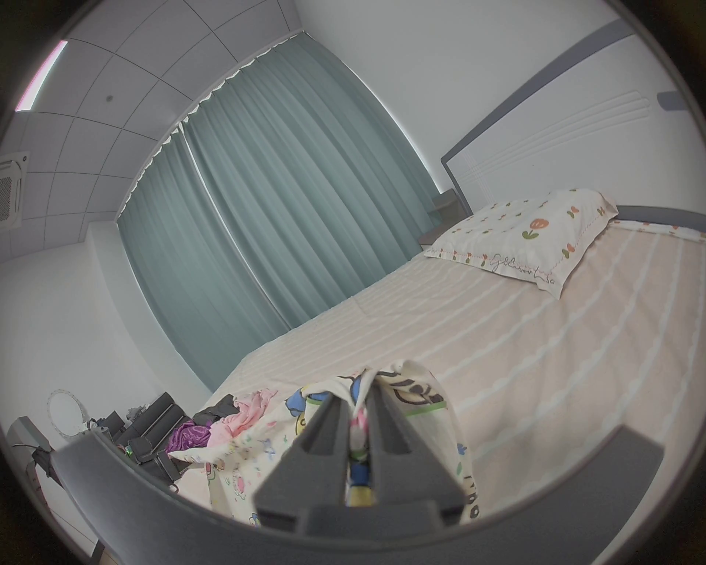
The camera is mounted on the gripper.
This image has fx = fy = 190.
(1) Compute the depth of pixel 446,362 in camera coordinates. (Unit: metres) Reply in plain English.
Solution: Looking through the camera, pixel 446,362 is about 0.3 metres away.
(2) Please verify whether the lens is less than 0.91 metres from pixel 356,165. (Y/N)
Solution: N
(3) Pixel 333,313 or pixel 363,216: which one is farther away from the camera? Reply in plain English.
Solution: In this photo, of pixel 333,313 and pixel 363,216, the more distant one is pixel 363,216.
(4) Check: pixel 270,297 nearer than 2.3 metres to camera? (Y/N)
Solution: Y
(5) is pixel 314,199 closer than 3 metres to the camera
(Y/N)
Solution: Y
